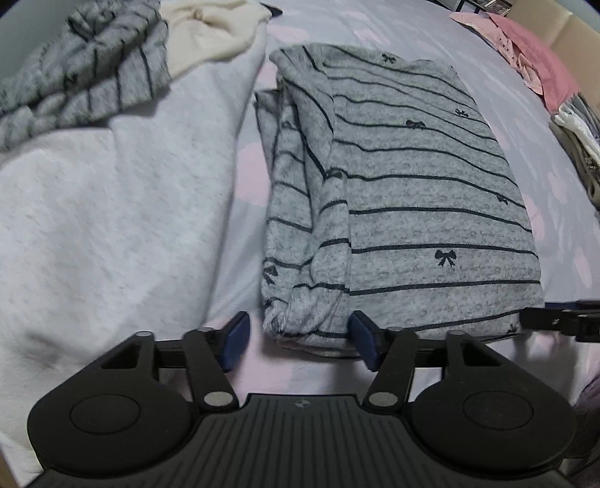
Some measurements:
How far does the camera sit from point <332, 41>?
35.1 cm
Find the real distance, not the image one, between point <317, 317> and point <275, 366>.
5.1 cm
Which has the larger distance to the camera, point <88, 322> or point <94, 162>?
Point <94, 162>
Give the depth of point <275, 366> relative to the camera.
15.8 cm
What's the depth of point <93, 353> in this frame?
11.5 cm
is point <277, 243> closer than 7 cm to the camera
No
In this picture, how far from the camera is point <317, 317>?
13.2 cm
